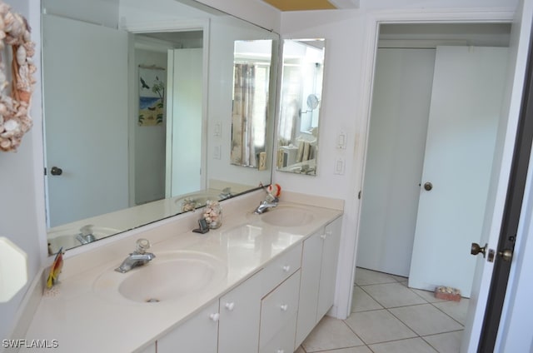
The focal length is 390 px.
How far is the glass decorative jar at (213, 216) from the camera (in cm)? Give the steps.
Endpoints: (212, 200), (212, 229)
Physical size ≈ 15.5 cm
Apparent size = 229 − 200 = 29 px
Distance from the camera = focal length × physical size / apparent size = 390 × 15.5 / 29 = 208.4 cm
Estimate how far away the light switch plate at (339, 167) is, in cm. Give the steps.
Endpoints: (340, 158), (338, 175)
Physical size ≈ 11.5 cm
Apparent size = √((340 − 338)² + (175 − 158)²) = 17 px
Distance from the camera = focal length × physical size / apparent size = 390 × 11.5 / 17 = 263.8 cm
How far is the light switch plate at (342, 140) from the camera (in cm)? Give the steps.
Endpoints: (342, 131), (340, 149)
Physical size ≈ 12.1 cm
Apparent size = √((342 − 340)² + (149 − 131)²) = 18 px
Distance from the camera = focal length × physical size / apparent size = 390 × 12.1 / 18 = 262.2 cm
